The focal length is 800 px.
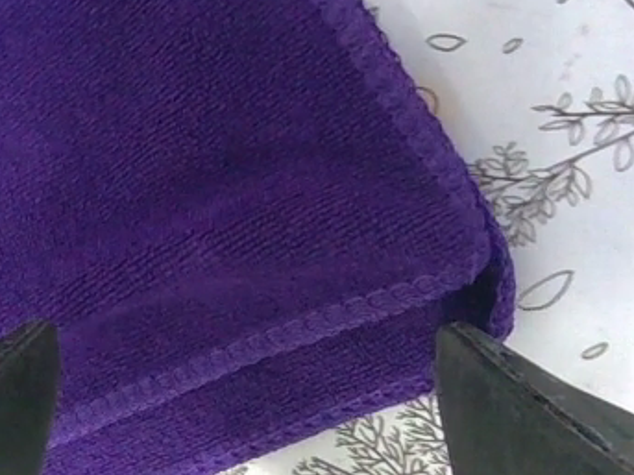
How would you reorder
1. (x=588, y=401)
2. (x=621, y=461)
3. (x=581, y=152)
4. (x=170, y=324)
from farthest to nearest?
(x=170, y=324), (x=581, y=152), (x=588, y=401), (x=621, y=461)

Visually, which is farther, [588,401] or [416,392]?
[416,392]

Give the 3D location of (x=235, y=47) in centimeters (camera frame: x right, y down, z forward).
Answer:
(-1.5, -3.5, 14.8)

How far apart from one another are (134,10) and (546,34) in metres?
0.075

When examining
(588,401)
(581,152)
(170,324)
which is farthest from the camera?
(170,324)

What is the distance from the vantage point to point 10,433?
0.116m

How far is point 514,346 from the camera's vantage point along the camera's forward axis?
0.152 m

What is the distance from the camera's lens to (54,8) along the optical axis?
154 mm

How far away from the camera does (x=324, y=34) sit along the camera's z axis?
144 millimetres

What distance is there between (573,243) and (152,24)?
87 mm

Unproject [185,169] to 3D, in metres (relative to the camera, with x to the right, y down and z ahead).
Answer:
(-0.026, -0.014, 0.158)

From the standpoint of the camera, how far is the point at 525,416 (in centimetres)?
10.4

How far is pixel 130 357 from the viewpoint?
168mm

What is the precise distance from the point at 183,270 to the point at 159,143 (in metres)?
0.027

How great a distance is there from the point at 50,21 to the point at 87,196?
0.036 meters

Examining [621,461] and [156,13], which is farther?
[156,13]

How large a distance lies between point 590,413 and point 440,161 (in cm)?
5.7

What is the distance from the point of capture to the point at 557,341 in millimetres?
150

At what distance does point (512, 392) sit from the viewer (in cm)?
11.0

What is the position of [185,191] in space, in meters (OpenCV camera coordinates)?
(-0.027, -0.009, 0.160)

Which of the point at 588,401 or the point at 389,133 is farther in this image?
the point at 389,133

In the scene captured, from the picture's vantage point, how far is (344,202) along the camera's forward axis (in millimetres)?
152

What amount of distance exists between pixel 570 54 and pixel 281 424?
90 mm
